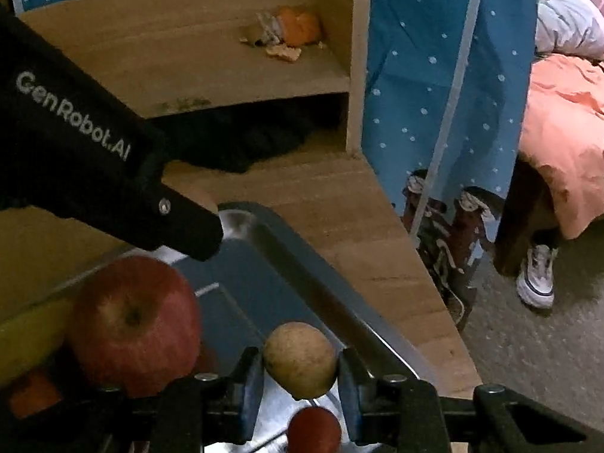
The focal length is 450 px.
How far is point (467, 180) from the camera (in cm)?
48.4
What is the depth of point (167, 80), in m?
0.321
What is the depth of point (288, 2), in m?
0.355
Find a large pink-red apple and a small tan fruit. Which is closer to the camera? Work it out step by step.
Large pink-red apple: pixel (134, 333), depth: about 18.4 cm
Small tan fruit: pixel (300, 360), depth: about 13.7 cm
Comparison: 13.7 < 18.4
Closer to the camera: small tan fruit
